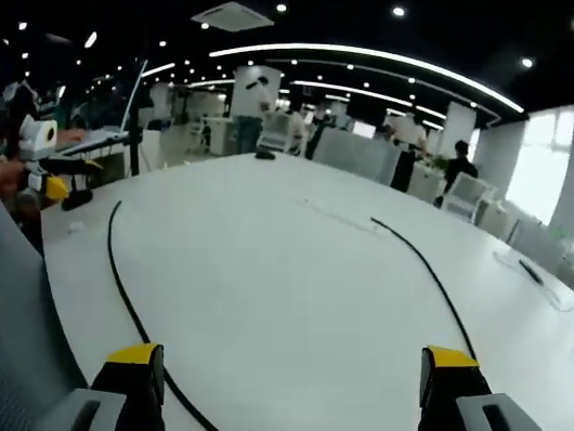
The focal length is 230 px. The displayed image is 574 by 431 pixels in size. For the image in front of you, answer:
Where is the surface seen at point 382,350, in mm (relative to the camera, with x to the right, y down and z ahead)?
(117, 159, 224)

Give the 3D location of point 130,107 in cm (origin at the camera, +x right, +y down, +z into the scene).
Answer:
(-54.4, -39.9, 60.7)

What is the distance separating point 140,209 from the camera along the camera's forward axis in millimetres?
438

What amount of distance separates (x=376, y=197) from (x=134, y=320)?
823 mm

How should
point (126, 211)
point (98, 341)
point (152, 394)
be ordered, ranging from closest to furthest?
point (152, 394) → point (98, 341) → point (126, 211)

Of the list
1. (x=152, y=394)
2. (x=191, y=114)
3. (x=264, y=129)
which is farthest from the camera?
(x=191, y=114)

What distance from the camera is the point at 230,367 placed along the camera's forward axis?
0.183 metres

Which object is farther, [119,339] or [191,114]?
[191,114]

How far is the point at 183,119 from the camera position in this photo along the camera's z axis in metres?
5.175

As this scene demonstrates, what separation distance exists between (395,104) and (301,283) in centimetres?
668.5

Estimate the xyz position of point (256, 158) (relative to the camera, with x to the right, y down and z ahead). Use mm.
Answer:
(-142, -267, 1045)

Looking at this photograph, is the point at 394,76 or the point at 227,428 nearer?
the point at 227,428

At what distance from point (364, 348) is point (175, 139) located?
565.2 cm

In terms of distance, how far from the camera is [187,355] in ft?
0.601

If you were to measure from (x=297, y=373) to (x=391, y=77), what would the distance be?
6.503 meters

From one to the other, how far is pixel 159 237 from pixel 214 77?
6589 mm

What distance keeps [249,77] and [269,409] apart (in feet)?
22.432

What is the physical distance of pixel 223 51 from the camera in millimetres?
4587

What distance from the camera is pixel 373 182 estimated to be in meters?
1.059

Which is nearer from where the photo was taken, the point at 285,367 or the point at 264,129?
the point at 285,367

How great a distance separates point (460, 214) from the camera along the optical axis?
205.1 cm

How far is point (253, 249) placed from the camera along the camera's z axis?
0.378 meters

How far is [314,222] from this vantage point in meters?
0.516
